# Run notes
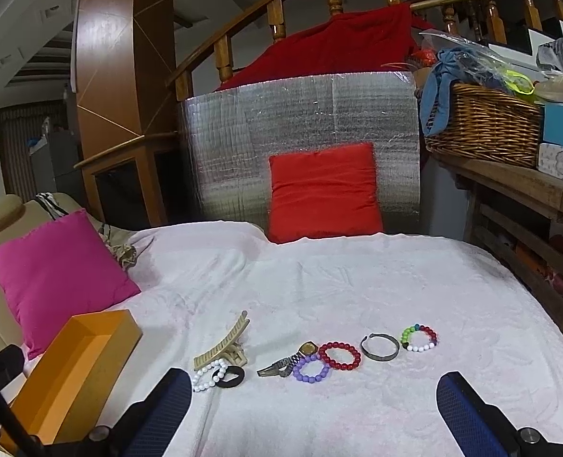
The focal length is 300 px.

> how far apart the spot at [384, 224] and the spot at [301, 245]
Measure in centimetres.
About 50.9 centimetres, straight-line.
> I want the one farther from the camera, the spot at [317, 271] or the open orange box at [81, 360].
The spot at [317, 271] is farther.
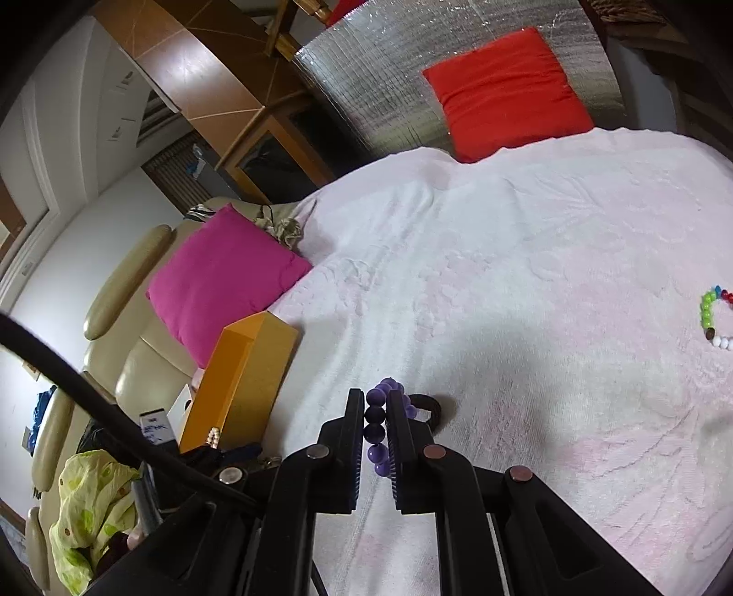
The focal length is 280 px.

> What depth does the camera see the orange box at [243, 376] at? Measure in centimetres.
Roughly 34.0 centimetres from the viewpoint.
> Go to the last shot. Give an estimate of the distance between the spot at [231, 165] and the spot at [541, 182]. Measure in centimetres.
About 114.7 centimetres.
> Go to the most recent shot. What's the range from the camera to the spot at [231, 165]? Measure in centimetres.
About 95.3 centimetres.
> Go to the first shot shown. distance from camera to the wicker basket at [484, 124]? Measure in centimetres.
About 62.7 centimetres from the camera.
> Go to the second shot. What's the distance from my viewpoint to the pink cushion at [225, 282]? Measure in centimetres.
It's roughly 60.2 centimetres from the lens.
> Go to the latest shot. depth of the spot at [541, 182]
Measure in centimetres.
Maybe 33.2 centimetres.
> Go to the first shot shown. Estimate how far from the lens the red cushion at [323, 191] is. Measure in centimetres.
About 106.5 centimetres.
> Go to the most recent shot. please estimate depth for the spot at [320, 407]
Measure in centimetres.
Approximately 31.3 centimetres.
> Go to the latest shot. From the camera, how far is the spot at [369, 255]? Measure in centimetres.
It's about 48.8 centimetres away.
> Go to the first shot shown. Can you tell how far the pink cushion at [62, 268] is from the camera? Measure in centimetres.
I'd estimate 64.3 centimetres.
